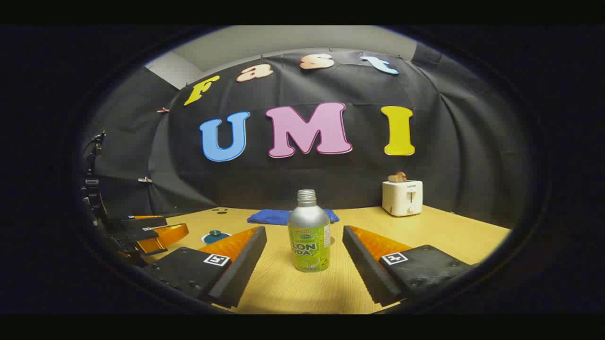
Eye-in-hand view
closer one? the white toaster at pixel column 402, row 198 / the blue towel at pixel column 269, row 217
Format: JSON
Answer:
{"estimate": "white toaster"}
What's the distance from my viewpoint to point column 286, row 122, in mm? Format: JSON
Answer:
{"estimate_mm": 638}
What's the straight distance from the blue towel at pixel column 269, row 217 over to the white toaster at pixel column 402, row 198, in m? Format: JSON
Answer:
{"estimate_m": 0.518}
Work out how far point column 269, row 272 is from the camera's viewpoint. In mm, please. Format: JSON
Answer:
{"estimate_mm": 221}
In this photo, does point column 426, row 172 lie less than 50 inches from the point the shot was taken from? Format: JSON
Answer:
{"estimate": true}
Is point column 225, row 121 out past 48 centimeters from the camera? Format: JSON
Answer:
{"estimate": true}
